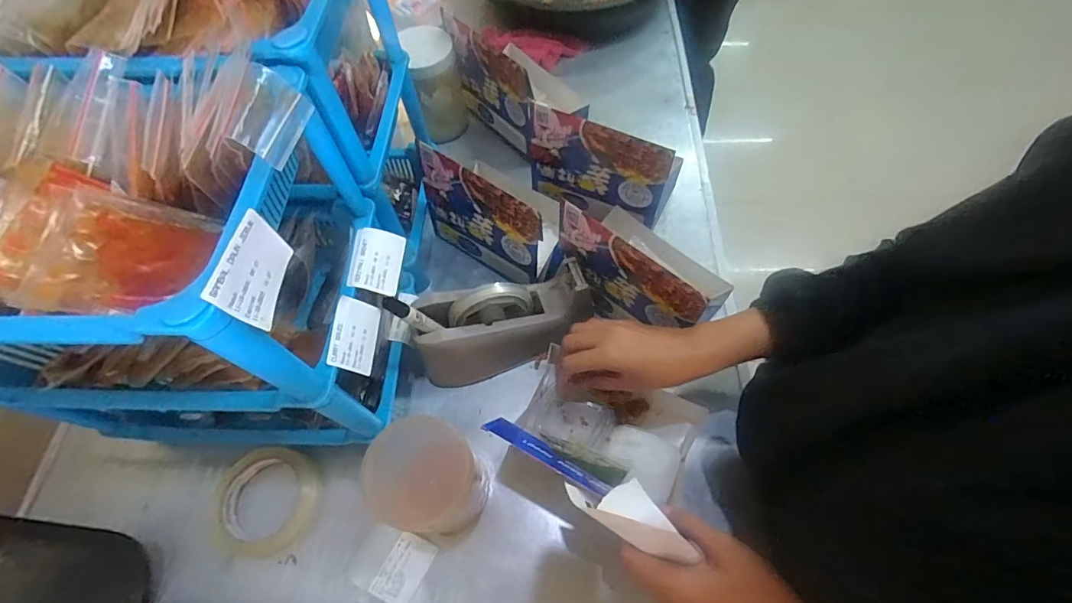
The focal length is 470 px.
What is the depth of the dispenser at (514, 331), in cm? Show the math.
Endpoints: (412, 343), (593, 302)
Physical span ≈ 20.5 cm
Span in the image = √((593 - 412)² + (343 - 302)²) = 186 px
Depth = focal length · physical span / span in the image = 470 · 20.5 / 186 = 51.8 cm
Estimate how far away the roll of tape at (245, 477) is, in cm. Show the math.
Endpoints: (268, 447), (268, 558)
Physical span ≈ 11.3 cm
Span in the image = 558 - 447 = 111 px
Depth = focal length · physical span / span in the image = 470 · 11.3 / 111 = 47.8 cm
